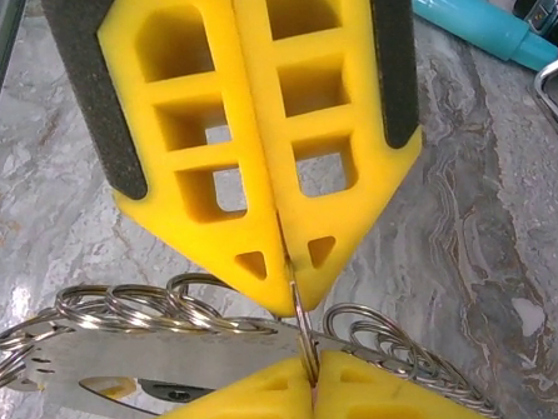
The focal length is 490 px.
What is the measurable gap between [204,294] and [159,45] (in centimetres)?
18.5

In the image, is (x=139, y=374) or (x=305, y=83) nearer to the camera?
(x=305, y=83)

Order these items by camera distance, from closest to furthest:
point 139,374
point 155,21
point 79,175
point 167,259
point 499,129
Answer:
point 155,21, point 139,374, point 167,259, point 79,175, point 499,129

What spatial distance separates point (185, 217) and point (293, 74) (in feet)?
0.094

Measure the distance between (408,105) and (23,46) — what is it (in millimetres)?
322

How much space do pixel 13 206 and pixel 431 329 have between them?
0.742 feet

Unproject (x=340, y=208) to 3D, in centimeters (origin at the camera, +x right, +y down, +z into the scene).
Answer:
(1.0, 0.0, 8.1)

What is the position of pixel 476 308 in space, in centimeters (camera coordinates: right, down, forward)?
(10.7, 5.4, 26.1)

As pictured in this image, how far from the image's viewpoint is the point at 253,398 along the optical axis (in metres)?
0.075

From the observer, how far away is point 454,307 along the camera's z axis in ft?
0.851

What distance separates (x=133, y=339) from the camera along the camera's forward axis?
0.107 m

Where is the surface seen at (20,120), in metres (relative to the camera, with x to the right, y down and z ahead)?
(-0.150, -0.052, 0.291)

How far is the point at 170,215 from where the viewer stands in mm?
80

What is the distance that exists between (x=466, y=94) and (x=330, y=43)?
0.318 metres

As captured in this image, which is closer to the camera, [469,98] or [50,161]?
[50,161]

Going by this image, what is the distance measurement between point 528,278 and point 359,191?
0.782 feet

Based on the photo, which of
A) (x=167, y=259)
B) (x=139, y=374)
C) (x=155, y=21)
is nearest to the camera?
(x=155, y=21)

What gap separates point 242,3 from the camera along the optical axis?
6.9 centimetres

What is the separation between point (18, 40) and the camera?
1.068 ft

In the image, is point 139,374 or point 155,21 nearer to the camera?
point 155,21

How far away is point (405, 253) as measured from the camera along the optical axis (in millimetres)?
274

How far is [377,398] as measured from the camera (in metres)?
0.073

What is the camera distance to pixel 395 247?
27.5 centimetres
